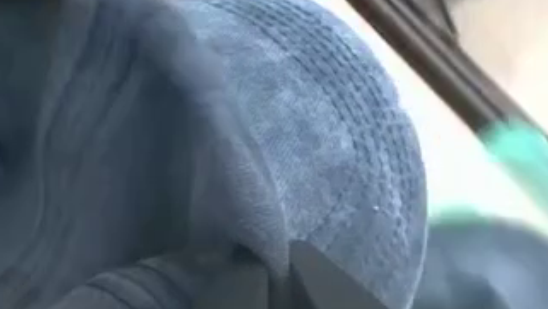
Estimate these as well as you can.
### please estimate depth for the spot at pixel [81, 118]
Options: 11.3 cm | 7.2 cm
11.3 cm

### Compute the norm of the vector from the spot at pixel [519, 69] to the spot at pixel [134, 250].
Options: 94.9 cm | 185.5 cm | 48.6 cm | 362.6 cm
185.5 cm

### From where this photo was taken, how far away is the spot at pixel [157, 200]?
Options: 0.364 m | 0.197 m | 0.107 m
0.107 m

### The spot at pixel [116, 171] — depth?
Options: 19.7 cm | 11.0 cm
11.0 cm

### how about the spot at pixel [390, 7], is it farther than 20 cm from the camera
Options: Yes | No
Yes

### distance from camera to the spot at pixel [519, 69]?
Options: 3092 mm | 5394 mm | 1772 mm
1772 mm

